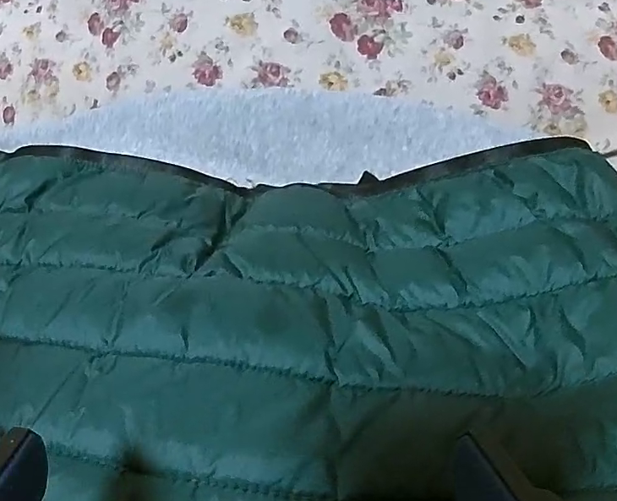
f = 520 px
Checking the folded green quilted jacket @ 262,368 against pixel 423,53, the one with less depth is the folded green quilted jacket @ 262,368.
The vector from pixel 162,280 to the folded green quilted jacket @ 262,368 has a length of 5.7 centimeters.
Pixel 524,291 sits 20.3 centimeters from the camera.
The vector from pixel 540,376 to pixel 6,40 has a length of 61.8 centimeters.
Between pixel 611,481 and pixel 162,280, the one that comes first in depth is pixel 611,481.
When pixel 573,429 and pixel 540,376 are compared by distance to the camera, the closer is pixel 573,429.
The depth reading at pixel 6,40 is 50.2 centimeters.
